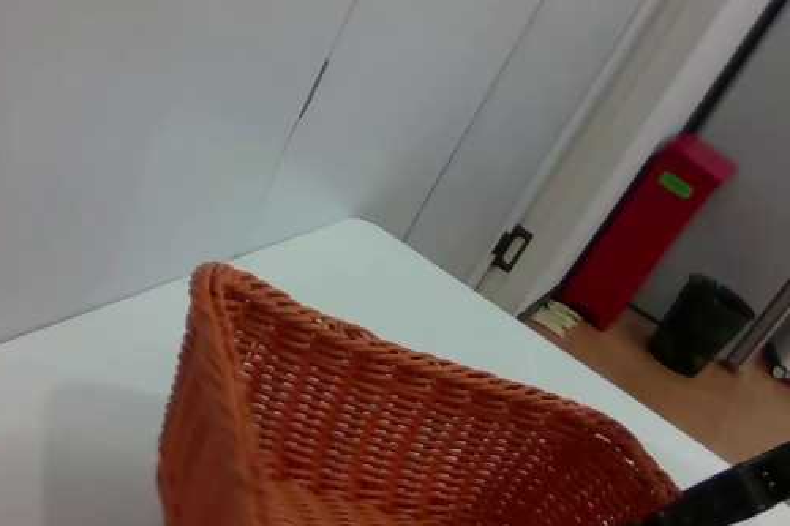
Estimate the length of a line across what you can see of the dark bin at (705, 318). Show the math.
True size ≈ 31.2 cm
Edges: (674, 370), (728, 288)
Size in the image = √((728 − 674)² + (370 − 288)²) = 98 px
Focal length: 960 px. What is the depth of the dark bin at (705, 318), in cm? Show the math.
Distance from the camera = focal length × true size ÷ size in the image = 960 × 31.2 ÷ 98 = 305.6 cm
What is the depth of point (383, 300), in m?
0.786
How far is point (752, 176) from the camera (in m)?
3.025
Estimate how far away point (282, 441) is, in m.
0.486
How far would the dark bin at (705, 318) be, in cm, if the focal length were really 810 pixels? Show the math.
Distance from the camera = focal length × true size ÷ size in the image = 810 × 31.2 ÷ 98 = 257.9 cm
